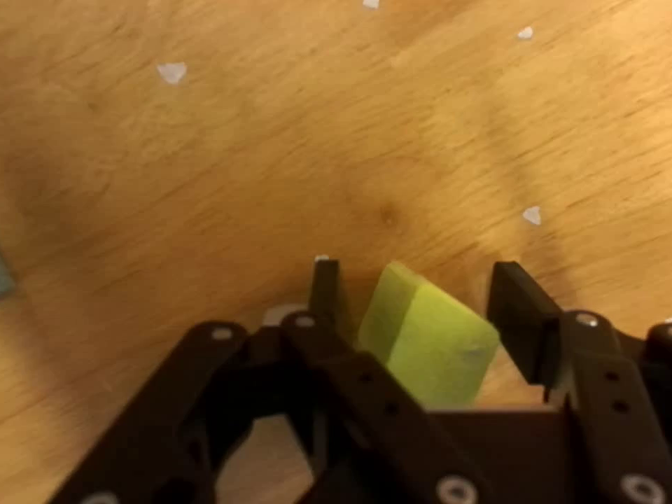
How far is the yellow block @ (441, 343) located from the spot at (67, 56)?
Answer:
Approx. 14.7 cm.
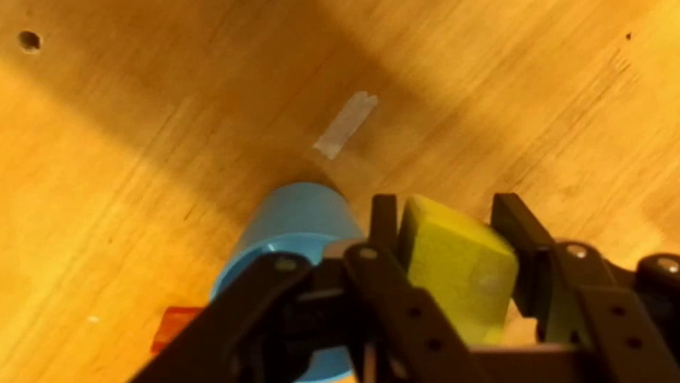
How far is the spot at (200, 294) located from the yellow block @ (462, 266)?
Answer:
Approx. 22.3 cm.
